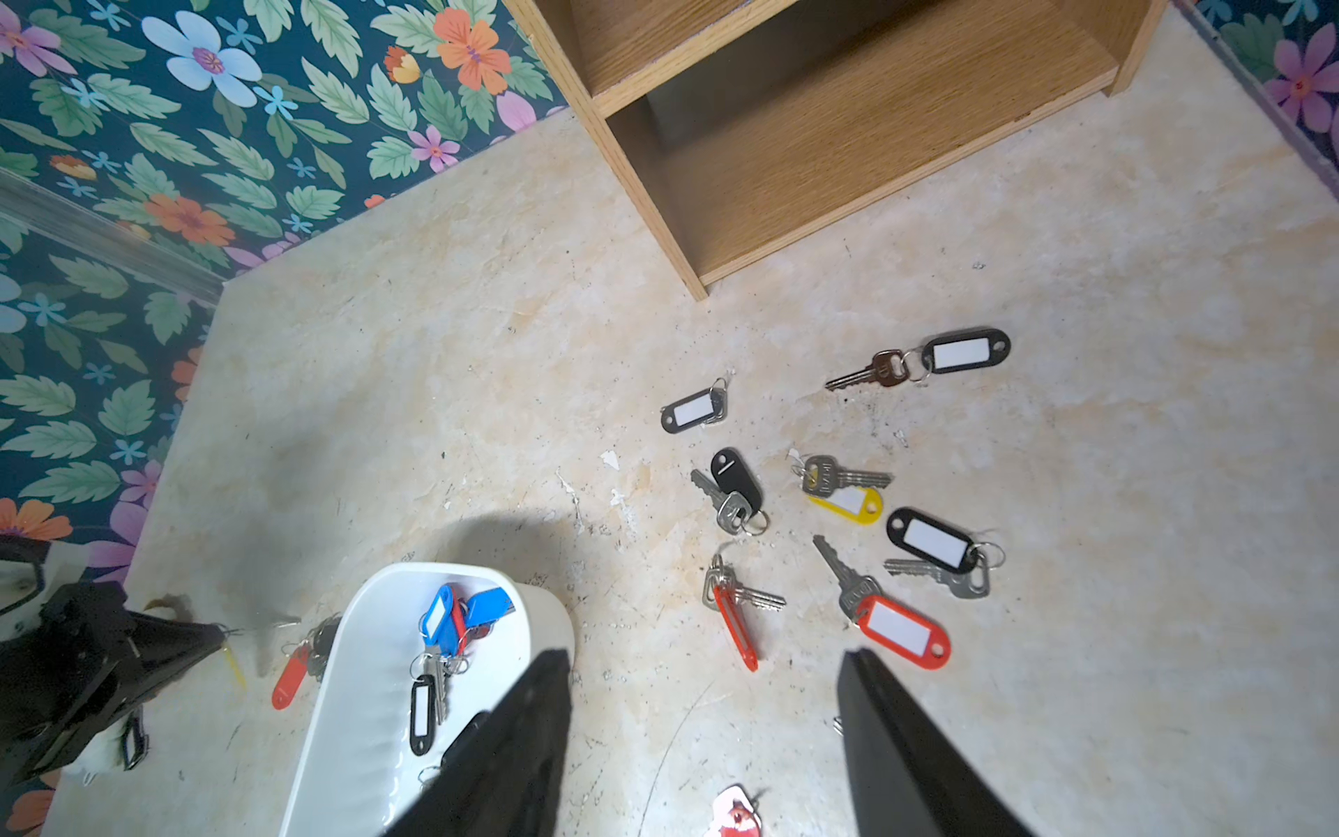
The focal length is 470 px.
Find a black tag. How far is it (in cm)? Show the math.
Location: (732, 475)
Endpoints: (717, 452), (754, 512)
Span in the image = sqrt((754 - 717)^2 + (512 - 452)^2) = 70 px
Physical span: about 4.6 cm
Distance from the camera = focal length * physical span / span in the image = 470 * 4.6 / 70 = 30.9 cm
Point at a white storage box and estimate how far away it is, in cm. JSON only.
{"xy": [356, 782], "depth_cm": 31.5}
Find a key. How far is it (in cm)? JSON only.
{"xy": [886, 370], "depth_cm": 30.8}
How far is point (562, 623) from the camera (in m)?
0.320
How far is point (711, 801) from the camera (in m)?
0.265
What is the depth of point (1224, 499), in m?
0.229
